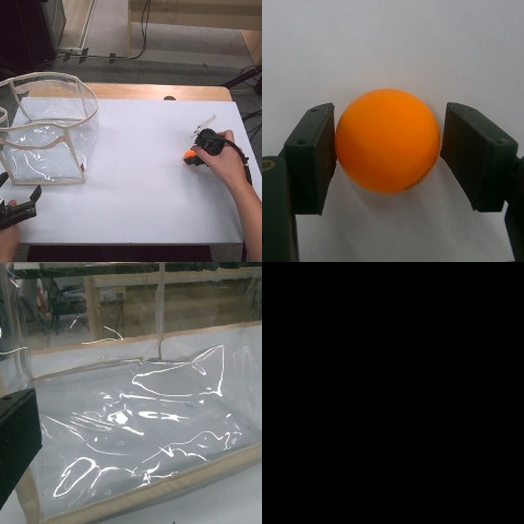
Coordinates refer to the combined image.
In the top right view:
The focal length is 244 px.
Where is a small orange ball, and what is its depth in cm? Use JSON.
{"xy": [387, 140], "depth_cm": 8.7}
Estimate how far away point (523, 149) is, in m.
0.114
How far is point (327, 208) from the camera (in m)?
0.116
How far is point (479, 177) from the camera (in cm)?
7.5
